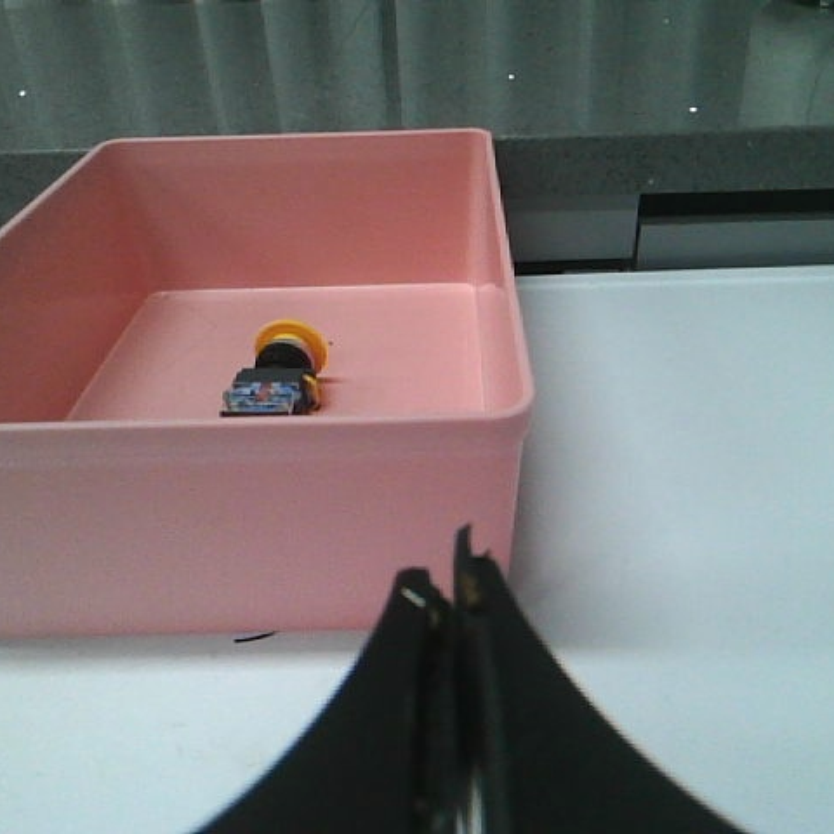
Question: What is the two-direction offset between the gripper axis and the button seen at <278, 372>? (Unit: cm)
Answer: left by 8.2 cm, down by 6.6 cm

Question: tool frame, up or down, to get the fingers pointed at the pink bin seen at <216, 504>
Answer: down

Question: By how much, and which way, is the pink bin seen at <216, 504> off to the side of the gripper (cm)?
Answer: left by 7.7 cm

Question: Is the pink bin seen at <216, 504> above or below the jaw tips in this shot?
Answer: above

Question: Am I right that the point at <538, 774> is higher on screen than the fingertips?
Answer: no

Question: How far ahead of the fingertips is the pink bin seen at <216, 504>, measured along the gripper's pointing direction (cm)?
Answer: 15.5 cm

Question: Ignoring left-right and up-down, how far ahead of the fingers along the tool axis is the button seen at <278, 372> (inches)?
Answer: 11.9 in

